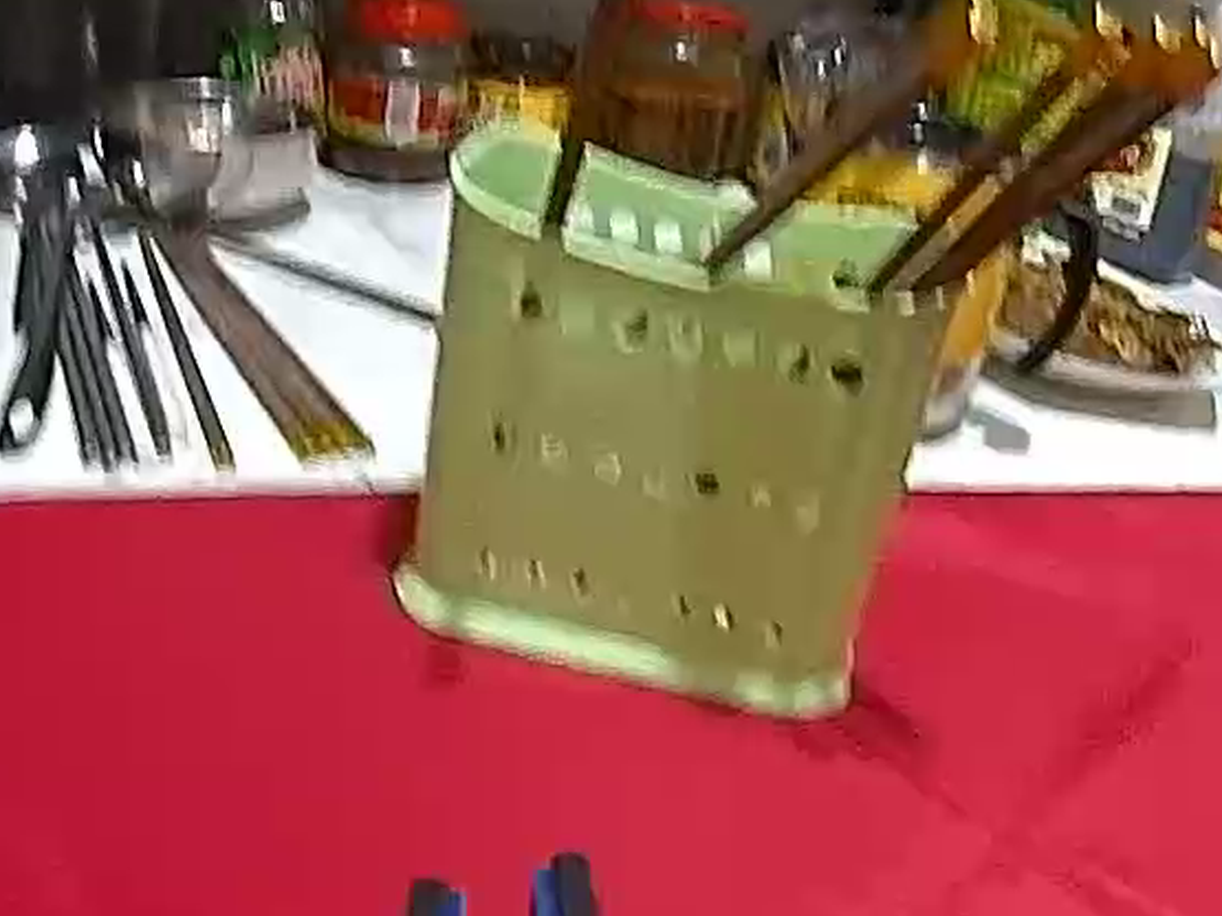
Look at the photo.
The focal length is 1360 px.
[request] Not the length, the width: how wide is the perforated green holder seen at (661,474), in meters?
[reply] 0.130 meters
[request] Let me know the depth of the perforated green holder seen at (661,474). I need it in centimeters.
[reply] The depth is 37.0 centimeters.
